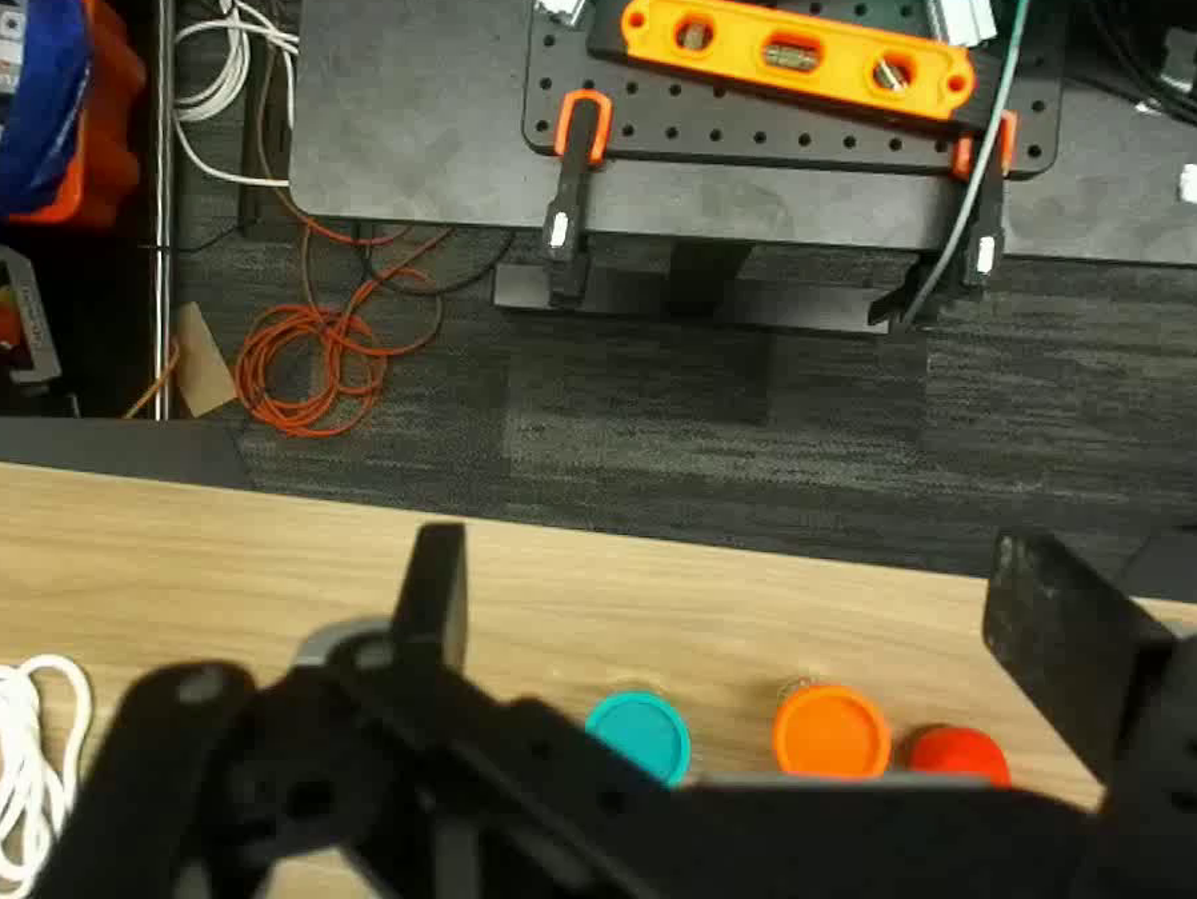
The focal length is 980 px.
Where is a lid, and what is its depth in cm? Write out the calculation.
Pixel: (829, 723)
Edges: (773, 732), (889, 732)
Size in the image = 889 - 773 = 116 px
True size ~ 5.2 cm
Depth = focal length * true size / size in the image = 980 * 5.2 / 116 = 43.9 cm
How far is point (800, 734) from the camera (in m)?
0.449
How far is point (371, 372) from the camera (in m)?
1.634
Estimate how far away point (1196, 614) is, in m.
0.487
